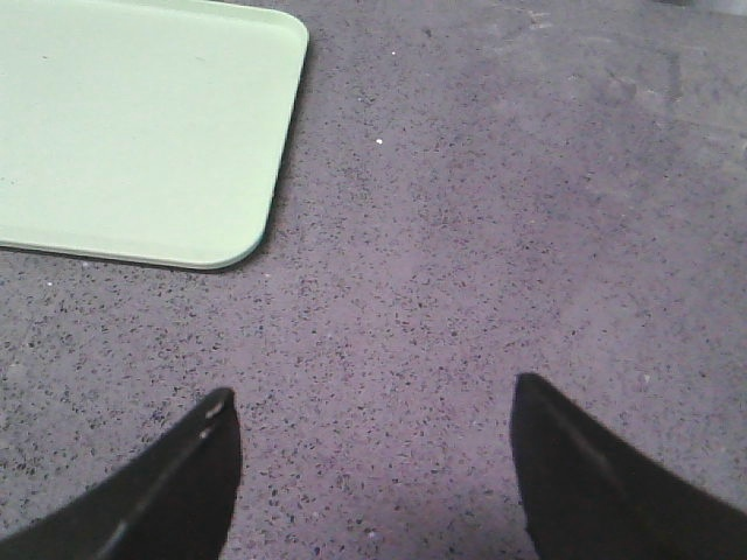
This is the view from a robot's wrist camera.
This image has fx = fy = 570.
> Let me know the depth of the tray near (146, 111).
A. 0.42 m
B. 0.21 m
A
> Where do I need to move, side to side and up and down, to be pointing at the tray?
A. right: 0.17 m, up: 0.03 m
B. left: 0.17 m, down: 0.03 m
C. left: 0.17 m, up: 0.03 m
D. right: 0.17 m, down: 0.03 m
C
